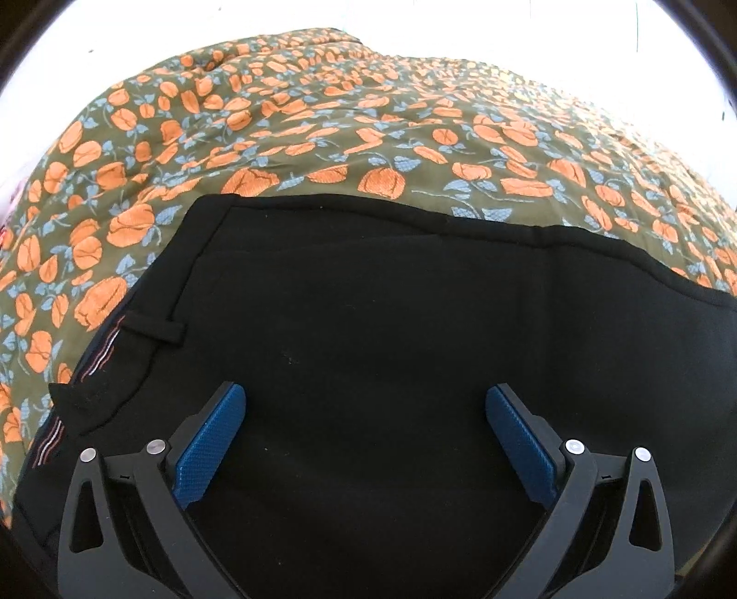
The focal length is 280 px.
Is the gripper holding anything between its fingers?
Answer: No, nothing is gripped between the fingers.
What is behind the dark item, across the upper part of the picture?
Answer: It is an olive-green fabric printed with orange flowers and blue-grey leaves.
What depth does the camera see the black fabric pants near (392, 332) at, in centimetres? Return JSON.
Answer: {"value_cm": 11.3}
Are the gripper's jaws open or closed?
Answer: The jaws are open, with a wide gap between them.
